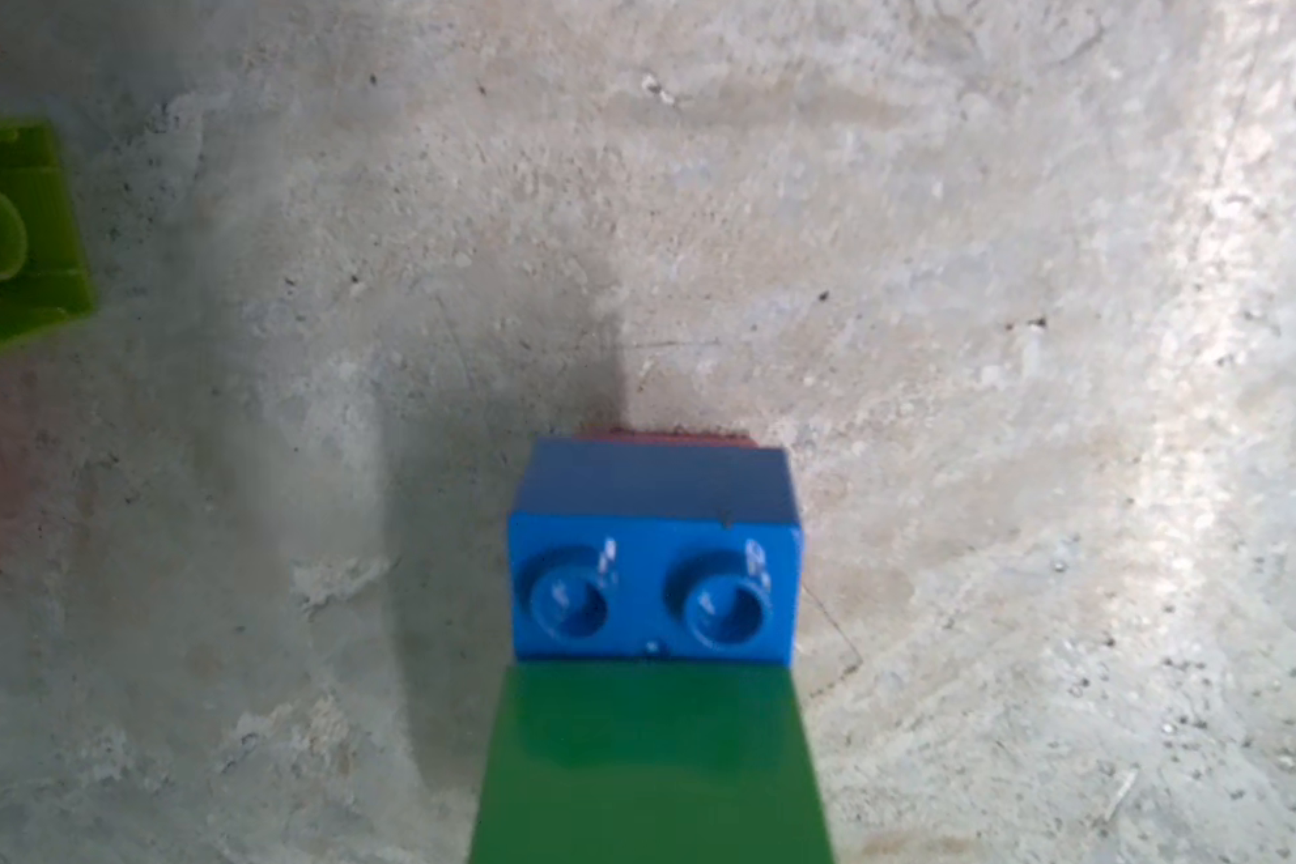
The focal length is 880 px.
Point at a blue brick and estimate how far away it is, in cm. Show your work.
Position in the image: (650, 532)
Edges: (507, 548), (800, 554)
Apparent size = √((800 − 507)² + (554 − 548)²) = 293 px
Real size ≈ 3.0 cm
Distance from the camera = focal length × real size ÷ apparent size = 880 × 3.0 ÷ 293 = 9.0 cm
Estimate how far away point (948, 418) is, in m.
0.145
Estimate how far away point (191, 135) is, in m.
0.140
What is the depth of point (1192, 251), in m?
0.132
